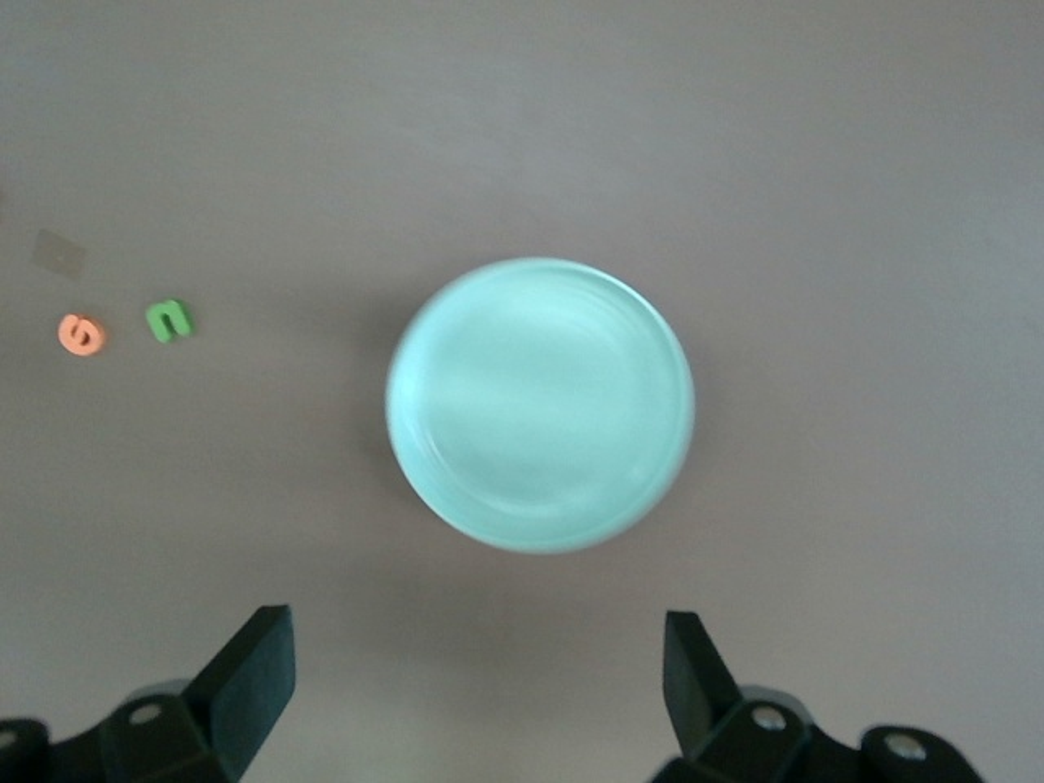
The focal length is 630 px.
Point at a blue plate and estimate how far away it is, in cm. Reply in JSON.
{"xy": [542, 400], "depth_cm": 43.4}
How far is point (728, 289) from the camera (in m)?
0.423
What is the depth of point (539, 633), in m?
0.484
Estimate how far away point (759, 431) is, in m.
0.449
